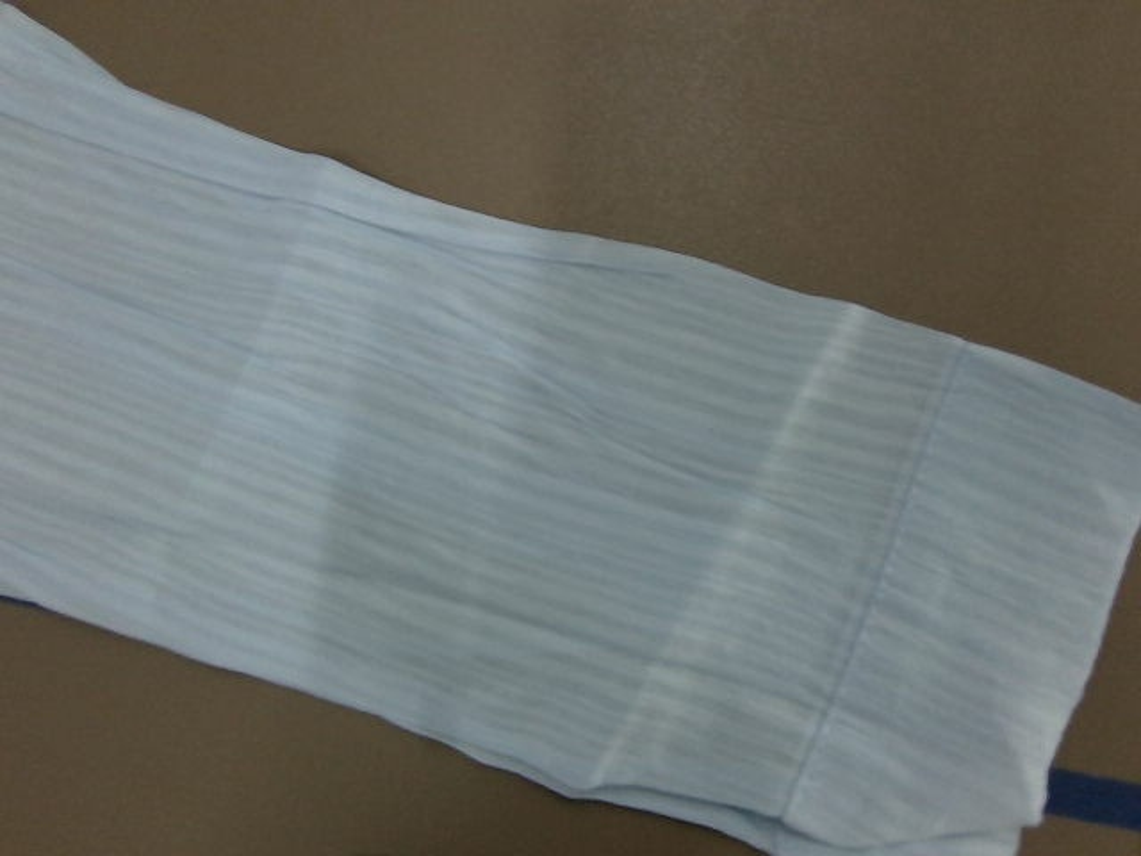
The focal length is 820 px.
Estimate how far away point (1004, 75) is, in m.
0.193
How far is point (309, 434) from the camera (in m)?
0.193
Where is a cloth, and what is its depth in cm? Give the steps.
Position in the image: (680, 535)
Edges: (409, 728), (580, 236)
Span in the image = √((580 - 409)² + (728 - 236)²) = 521 px
True span ≈ 11.9 cm
Depth = focal length × true span / span in the image = 820 × 11.9 / 521 = 18.7 cm
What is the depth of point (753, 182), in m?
0.193
